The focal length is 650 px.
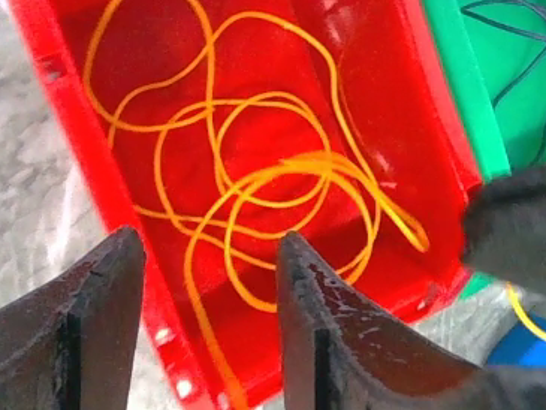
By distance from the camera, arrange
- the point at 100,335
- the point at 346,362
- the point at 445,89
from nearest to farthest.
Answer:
the point at 346,362 → the point at 100,335 → the point at 445,89

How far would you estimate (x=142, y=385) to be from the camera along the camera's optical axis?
10.69 inches

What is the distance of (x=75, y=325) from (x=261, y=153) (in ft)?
0.63

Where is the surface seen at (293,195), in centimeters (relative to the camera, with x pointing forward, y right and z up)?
(28.1, 0.9, 0.4)

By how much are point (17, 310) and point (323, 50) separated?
0.18 m

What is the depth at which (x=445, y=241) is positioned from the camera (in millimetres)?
245

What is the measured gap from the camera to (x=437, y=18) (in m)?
0.21

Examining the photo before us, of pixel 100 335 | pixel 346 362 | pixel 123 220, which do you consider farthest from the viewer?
pixel 123 220

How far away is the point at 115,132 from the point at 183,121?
27 mm

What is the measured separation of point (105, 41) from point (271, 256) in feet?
0.37

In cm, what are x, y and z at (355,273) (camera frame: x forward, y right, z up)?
(26.9, 3.3, -2.7)

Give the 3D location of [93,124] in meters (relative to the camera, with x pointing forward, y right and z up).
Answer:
(0.178, -0.051, 0.023)

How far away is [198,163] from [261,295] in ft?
0.21

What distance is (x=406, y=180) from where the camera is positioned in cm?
25.0

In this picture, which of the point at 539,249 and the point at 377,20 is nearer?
the point at 539,249

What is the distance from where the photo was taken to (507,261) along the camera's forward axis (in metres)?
0.11

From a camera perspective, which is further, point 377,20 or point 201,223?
point 201,223

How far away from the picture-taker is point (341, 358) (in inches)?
3.07

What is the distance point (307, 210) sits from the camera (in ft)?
0.93

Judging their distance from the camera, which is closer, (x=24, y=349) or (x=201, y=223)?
(x=24, y=349)

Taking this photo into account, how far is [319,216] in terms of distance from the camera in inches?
11.27

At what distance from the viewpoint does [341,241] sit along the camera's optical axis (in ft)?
0.94

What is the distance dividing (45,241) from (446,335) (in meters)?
0.19
